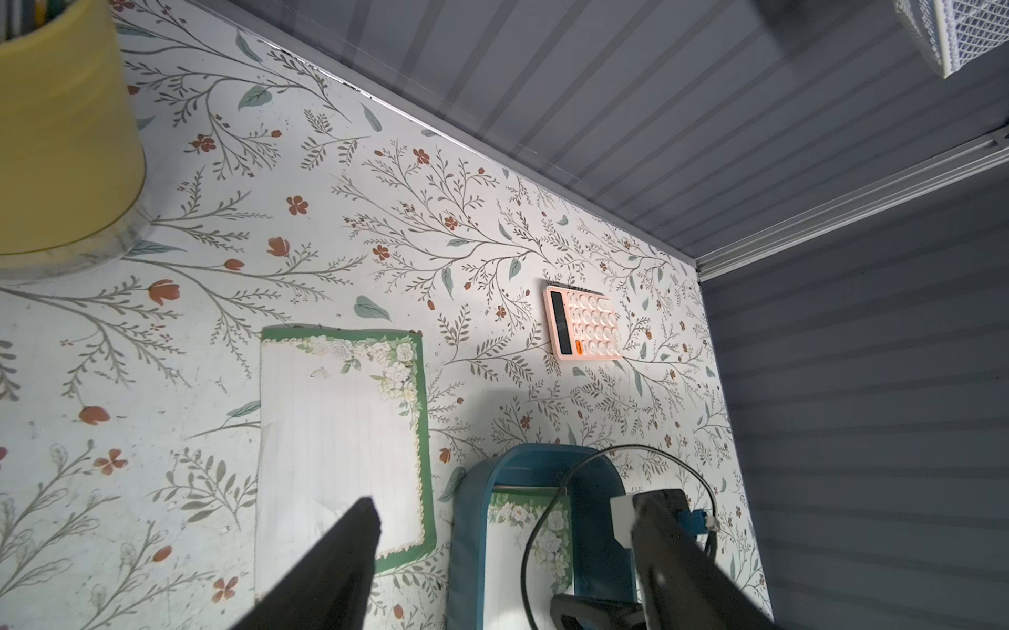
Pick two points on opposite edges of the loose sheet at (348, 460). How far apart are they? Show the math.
Physical span ≈ 12.1 cm
Opposite edges: (258, 460), (430, 460)
Span in the image = 430 − 258 = 172 px
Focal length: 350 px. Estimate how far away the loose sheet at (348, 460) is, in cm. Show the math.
Depth = focal length × physical span / span in the image = 350 × 12.1 / 172 = 24.6 cm
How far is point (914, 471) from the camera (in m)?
0.51
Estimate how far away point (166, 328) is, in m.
0.22
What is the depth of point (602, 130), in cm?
47.3
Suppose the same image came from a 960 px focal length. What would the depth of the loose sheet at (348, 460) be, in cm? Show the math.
Depth = focal length × physical span / span in the image = 960 × 12.1 / 172 = 67.5 cm
